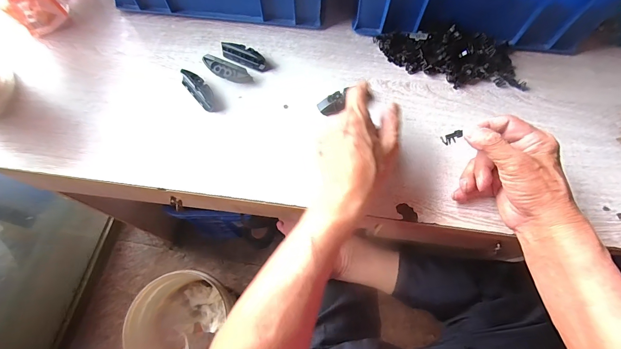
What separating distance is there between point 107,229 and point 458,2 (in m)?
1.225

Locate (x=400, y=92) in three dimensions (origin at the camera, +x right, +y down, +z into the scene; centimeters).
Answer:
(12.6, -11.5, 43.1)

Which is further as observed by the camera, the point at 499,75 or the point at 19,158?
the point at 499,75

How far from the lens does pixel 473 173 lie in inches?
13.71

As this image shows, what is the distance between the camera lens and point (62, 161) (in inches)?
15.06

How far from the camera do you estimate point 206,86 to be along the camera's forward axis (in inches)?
16.51

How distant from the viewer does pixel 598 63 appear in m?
0.450

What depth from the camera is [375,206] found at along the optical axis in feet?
1.186

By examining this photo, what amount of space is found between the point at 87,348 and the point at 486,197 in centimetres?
128.1

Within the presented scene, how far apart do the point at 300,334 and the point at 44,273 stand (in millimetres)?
1210

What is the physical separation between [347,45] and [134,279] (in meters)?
1.090

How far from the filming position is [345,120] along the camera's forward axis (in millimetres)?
313

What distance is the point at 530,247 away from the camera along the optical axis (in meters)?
0.304

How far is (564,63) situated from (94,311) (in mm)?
1409

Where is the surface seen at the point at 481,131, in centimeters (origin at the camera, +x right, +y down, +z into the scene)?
(17.6, -4.4, 31.4)

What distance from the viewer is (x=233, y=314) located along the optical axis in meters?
0.293

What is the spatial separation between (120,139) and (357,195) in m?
0.318

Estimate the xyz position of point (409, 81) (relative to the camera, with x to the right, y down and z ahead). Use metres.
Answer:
(0.141, -0.133, 0.438)

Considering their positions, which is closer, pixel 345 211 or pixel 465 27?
pixel 345 211

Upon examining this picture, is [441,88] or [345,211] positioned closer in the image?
[345,211]

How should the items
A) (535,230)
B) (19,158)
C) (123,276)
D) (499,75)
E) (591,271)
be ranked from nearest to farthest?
(591,271)
(535,230)
(19,158)
(499,75)
(123,276)

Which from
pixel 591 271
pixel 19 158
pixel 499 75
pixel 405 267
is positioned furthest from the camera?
pixel 405 267

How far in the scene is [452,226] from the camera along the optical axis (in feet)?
1.173
